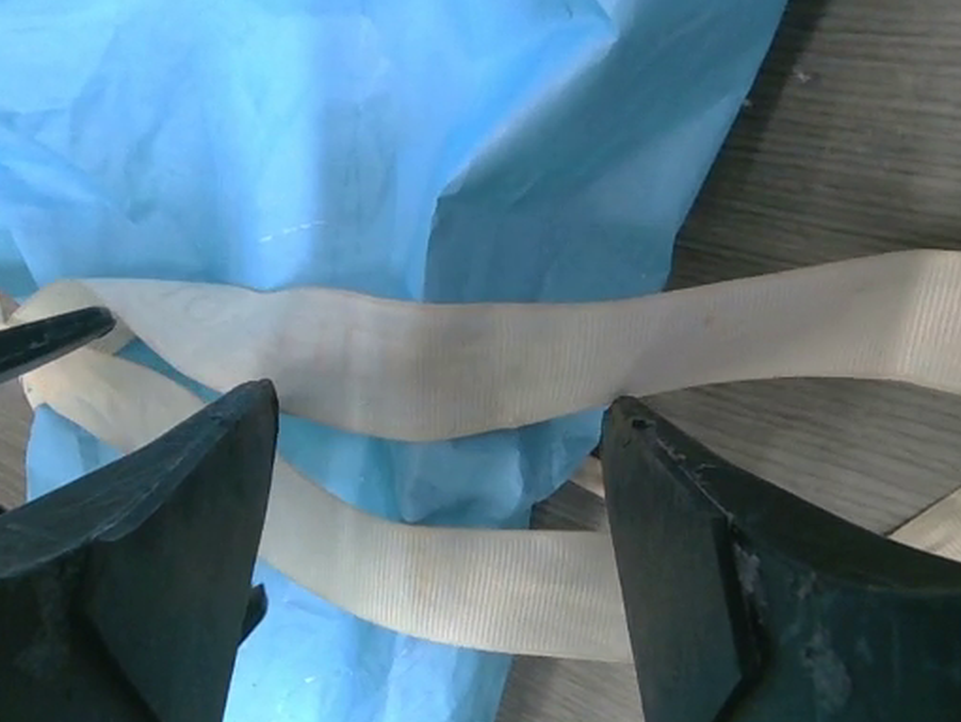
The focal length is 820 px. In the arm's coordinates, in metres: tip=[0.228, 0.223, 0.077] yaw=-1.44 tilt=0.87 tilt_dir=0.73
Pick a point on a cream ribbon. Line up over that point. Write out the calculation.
Cream ribbon: pixel (779, 334)
Spot straight below the gripper: (435, 407)
Error right in the image ≈ 0.050 m
Error up in the image ≈ 0.012 m
Image right, in the arm's axes = (cos(yaw), sin(yaw)) = (cos(-1.44), sin(-1.44)) = (0.130, -0.991)
Image up, in the arm's axes = (-sin(yaw), cos(yaw)) = (0.991, 0.130)
Move = error right × image right + error up × image up = 0.050 × (0.130, -0.991) + 0.012 × (0.991, 0.130) = (0.018, -0.048) m
Target = tip + move = (0.228, 0.223) + (0.018, -0.048) = (0.246, 0.175) m
Length of the move = √(0.018² + (-0.048)²) = 0.051 m
Lined up to begin with (within 0.02 m)? 0.051 ≥ 0.02, so no
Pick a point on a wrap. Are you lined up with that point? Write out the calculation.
Wrap: pixel (364, 70)
Spot straight below the gripper: (435, 407)
Error right in the image ≈ -0.020 m
Error up in the image ≈ 0.060 m
Image right, in the arm's axes = (cos(yaw), sin(yaw)) = (cos(-1.44), sin(-1.44)) = (0.130, -0.991)
Image up, in the arm's axes = (-sin(yaw), cos(yaw)) = (0.991, 0.130)
Move = error right × image right + error up × image up = -0.020 × (0.130, -0.991) + 0.060 × (0.991, 0.130) = (0.057, 0.028) m
Target = tip + move = (0.228, 0.223) + (0.057, 0.028) = (0.285, 0.251) m
Length of the move = √(0.057² + 0.028²) = 0.064 m
Lined up (within 0.02 m)? 0.064 ≥ 0.02, so no
